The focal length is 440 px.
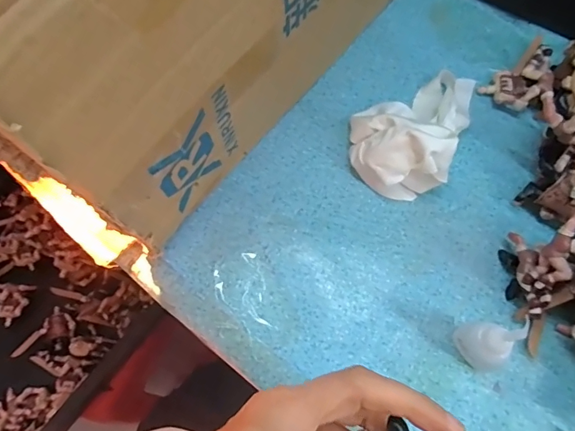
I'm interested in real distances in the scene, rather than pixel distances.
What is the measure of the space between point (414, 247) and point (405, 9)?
240 millimetres

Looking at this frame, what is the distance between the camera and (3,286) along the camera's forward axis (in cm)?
64.9

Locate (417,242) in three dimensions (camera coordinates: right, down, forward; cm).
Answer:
(10.5, 2.1, 34.6)

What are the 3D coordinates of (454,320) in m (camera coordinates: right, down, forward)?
(0.127, 0.080, 0.326)

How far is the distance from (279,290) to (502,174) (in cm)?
21.2

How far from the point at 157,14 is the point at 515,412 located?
337mm

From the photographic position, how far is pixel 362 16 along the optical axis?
0.392 m

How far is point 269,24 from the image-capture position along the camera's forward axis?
0.264 meters

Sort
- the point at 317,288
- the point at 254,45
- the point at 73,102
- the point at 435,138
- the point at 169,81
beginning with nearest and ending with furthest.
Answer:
the point at 73,102 → the point at 169,81 → the point at 254,45 → the point at 435,138 → the point at 317,288

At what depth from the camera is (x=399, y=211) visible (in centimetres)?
35.7

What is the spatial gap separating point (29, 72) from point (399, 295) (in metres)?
0.275

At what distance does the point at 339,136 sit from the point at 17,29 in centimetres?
27.0

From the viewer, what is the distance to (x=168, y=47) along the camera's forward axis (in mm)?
206

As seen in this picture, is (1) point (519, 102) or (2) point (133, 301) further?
(2) point (133, 301)

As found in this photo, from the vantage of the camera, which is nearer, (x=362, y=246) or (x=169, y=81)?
(x=169, y=81)

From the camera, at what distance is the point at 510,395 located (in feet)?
1.015

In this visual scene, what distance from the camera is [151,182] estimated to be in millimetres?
268

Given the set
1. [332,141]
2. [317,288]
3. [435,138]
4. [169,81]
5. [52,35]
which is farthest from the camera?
[332,141]

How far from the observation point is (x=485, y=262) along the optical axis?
34.0 centimetres

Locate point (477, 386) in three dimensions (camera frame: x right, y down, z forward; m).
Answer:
(0.139, 0.126, 0.312)

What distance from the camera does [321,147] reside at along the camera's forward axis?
14.86 inches

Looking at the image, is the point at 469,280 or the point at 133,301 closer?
the point at 469,280
